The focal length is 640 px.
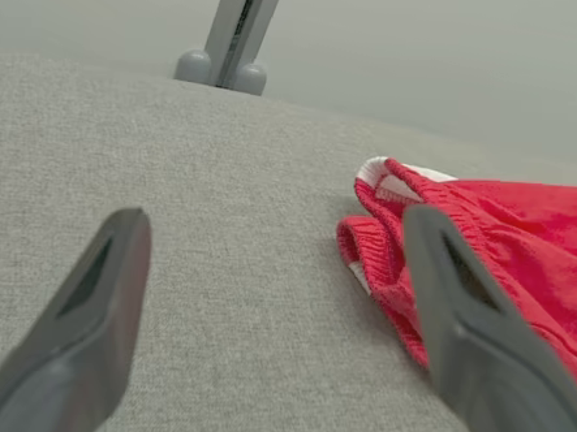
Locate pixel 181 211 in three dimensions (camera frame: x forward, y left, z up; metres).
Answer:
(0.298, 0.049, 0.002)

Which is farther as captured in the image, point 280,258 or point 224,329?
point 280,258

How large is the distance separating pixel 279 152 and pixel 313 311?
131 mm

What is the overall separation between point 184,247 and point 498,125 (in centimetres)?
76.9

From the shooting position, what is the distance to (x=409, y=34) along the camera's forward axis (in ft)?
2.627

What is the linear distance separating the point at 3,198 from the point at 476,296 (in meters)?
0.228

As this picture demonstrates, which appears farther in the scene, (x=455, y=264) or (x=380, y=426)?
(x=380, y=426)

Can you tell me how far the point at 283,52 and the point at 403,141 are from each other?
1.129 feet

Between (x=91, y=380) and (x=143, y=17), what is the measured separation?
68.7 centimetres

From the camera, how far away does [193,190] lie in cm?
31.6

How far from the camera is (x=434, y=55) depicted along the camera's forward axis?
2.729 feet

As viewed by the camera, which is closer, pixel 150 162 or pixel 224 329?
pixel 224 329

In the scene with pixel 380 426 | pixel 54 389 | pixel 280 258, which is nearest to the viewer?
pixel 54 389

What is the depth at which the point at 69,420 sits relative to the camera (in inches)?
2.86

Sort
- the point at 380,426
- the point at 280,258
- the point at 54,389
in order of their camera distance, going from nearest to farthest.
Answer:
1. the point at 54,389
2. the point at 380,426
3. the point at 280,258

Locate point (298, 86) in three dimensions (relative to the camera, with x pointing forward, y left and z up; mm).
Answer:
(809, -14, 166)

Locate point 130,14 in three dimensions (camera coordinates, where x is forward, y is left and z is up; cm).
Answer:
(69.9, 17.4, 22.4)

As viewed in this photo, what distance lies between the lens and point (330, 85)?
2.701ft

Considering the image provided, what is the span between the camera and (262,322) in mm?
263

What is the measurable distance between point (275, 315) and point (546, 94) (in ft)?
2.604

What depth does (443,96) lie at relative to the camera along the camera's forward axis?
0.881m

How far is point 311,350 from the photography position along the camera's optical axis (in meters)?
0.261

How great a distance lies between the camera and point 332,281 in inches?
11.80
